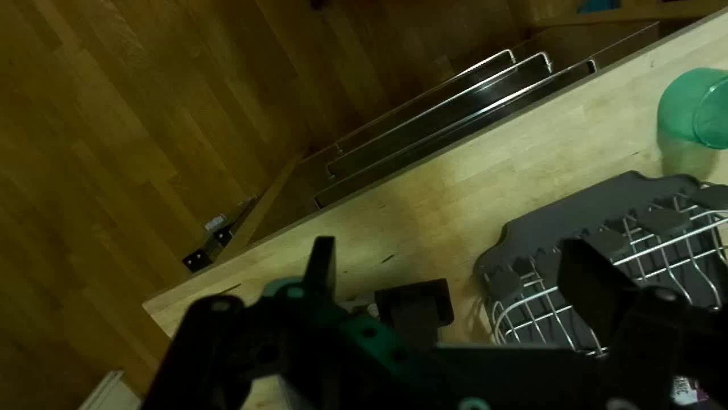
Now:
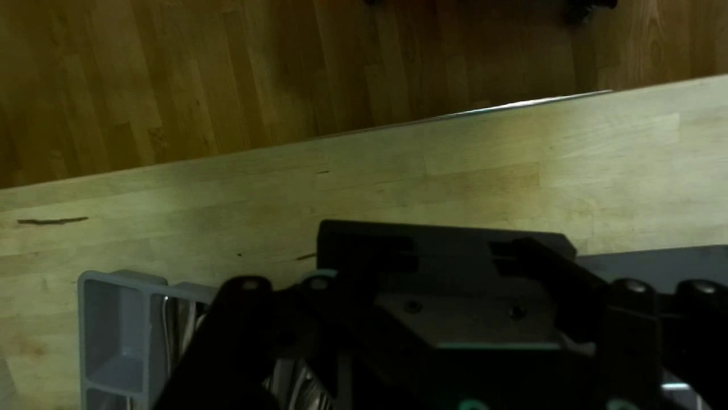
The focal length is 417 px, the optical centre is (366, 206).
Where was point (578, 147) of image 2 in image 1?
[531, 142]
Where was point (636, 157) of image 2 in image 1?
[565, 136]
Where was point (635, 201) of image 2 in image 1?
[573, 160]
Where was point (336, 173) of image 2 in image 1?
[390, 204]
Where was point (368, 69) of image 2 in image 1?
[335, 64]
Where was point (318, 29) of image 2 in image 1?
[280, 44]
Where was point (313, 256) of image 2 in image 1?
[392, 257]
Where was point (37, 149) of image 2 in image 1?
[79, 229]
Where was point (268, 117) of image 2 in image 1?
[265, 133]
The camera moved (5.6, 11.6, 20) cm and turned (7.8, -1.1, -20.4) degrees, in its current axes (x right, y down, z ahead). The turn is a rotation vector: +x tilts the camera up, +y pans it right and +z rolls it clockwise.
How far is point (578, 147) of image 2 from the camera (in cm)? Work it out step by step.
In image 1: (531, 142)
Lens distortion: small
Without the rotation = (531, 142) rotated by (-7.8, 1.1, 20.4) degrees = (542, 261)
Disparity in y = 261 - 147 = 114 px
Pixels from centre = 261 - 206 = 55 px
Depth = (focal length × move down - pixels from centre × move ahead) / disparity = (417 × 11.6 - 55 × 20) / 114 = (4837.2 - 1100) / 114 = 3737.2 / 114 = 32.8 cm
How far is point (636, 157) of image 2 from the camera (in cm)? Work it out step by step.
In image 1: (565, 136)
Lens distortion: small
Without the rotation = (565, 136) rotated by (-7.8, 1.1, 20.4) degrees = (576, 267)
Disparity in y = 267 - 157 = 110 px
Pixels from centre = 267 - 206 = 61 px
Depth = (focal length × move down - pixels from centre × move ahead) / disparity = (417 × 11.6 - 61 × 20) / 110 = (4837.2 - 1220) / 110 = 3617.2 / 110 = 32.9 cm
